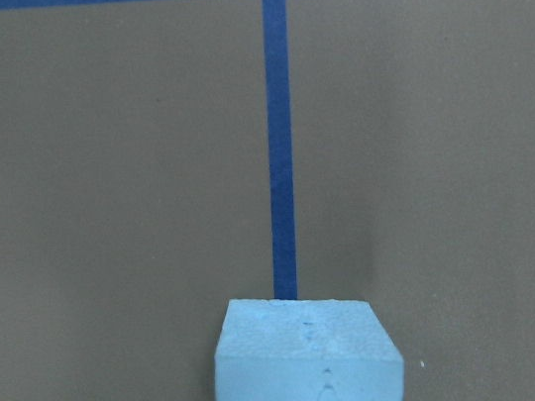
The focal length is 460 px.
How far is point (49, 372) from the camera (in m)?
0.201
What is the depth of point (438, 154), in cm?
19.2
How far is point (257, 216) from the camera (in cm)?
19.6
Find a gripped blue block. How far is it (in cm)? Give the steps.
Position in the image: (283, 350)
Endpoints: (216, 350), (396, 350)
Span in the image = 396 - 216 = 180 px
Physical span ≈ 5.7 cm
Depth = focal length × physical span / span in the image = 460 × 5.7 / 180 = 14.6 cm
